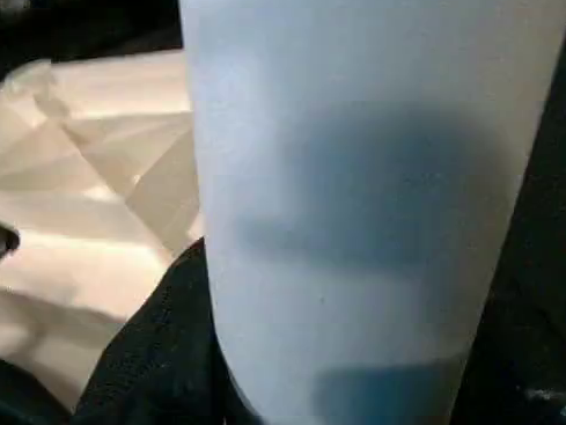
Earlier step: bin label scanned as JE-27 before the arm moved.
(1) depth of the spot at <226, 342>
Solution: It's 67 mm away.
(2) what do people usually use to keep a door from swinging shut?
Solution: A doorstop
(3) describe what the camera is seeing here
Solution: A blurry close-up of a pale, tapered, translucent-looking object with bluish shadowy patches, with creased cream material to the left and dark areas around it.
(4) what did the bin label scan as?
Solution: JE-27
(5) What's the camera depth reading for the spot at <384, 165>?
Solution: That's 46 mm.
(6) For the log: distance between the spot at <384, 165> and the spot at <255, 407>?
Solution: 42 mm or so.
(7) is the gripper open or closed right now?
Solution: Can't tell from this view
